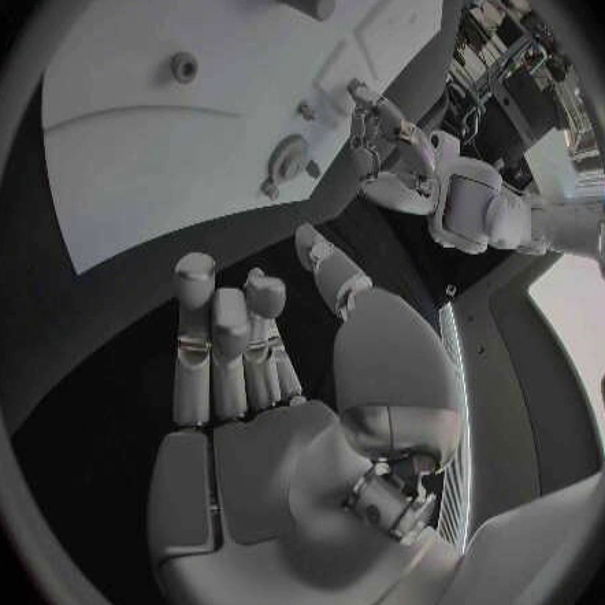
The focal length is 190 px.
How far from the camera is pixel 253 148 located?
16.3 centimetres

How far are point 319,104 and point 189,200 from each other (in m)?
0.170

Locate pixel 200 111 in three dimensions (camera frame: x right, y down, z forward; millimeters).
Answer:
(-75, -110, 94)

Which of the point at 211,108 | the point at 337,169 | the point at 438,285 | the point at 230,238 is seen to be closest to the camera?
the point at 211,108

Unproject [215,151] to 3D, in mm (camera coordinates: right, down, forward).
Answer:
(-78, -107, 132)

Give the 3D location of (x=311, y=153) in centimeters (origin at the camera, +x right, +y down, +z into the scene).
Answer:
(1.3, -18.3, 24.8)

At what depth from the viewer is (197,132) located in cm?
10.5

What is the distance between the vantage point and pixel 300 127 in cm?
18.5

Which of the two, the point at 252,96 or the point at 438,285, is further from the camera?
the point at 438,285

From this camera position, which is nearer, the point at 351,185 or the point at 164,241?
the point at 164,241

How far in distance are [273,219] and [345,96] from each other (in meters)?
0.219

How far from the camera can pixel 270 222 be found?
1.129 feet

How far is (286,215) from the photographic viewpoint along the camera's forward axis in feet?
1.240

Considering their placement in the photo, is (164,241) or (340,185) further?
(340,185)

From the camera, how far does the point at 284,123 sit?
0.535 ft

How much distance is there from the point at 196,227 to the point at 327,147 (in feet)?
0.749

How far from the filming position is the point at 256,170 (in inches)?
7.67

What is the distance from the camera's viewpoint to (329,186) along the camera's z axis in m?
0.425

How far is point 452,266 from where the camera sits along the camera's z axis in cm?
196.1

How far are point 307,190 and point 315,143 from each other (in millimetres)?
116

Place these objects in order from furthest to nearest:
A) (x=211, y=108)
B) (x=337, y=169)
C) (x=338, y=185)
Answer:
(x=338, y=185) → (x=337, y=169) → (x=211, y=108)

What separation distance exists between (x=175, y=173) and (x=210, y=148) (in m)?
0.034

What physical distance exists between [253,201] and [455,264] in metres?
2.722
